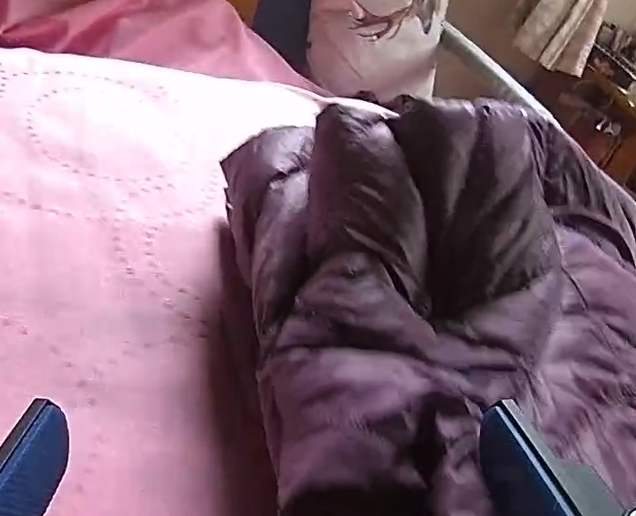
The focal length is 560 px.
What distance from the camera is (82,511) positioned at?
15.7 cm

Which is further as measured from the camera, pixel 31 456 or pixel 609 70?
pixel 609 70

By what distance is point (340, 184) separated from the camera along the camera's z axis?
0.568 ft

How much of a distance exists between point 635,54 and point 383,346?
223.4 centimetres

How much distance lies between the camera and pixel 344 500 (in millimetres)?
115

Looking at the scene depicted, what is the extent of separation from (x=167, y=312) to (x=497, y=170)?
5.79 inches

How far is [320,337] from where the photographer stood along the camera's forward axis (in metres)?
0.147

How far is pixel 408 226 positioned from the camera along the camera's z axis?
16.6cm

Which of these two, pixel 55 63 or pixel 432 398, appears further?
pixel 55 63

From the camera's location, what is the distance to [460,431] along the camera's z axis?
0.120 m

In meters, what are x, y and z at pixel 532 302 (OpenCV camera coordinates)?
(0.068, 0.014, 0.169)

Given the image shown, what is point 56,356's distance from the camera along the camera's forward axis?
0.196 meters

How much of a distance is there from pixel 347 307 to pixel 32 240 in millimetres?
160

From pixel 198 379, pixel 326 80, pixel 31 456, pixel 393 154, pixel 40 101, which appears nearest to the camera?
pixel 31 456

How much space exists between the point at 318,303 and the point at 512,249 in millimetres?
68

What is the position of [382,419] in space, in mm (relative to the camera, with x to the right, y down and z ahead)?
(15, 36, 122)

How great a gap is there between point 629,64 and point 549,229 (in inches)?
76.48

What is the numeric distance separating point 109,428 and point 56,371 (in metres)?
0.031

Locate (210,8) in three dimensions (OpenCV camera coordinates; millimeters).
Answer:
(-164, -392, 812)

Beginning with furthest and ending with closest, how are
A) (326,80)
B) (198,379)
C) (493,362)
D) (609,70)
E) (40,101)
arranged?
(609,70) > (326,80) > (40,101) > (198,379) > (493,362)

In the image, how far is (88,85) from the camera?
13.36 inches

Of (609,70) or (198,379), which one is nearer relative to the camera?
(198,379)

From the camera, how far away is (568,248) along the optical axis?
0.660 feet
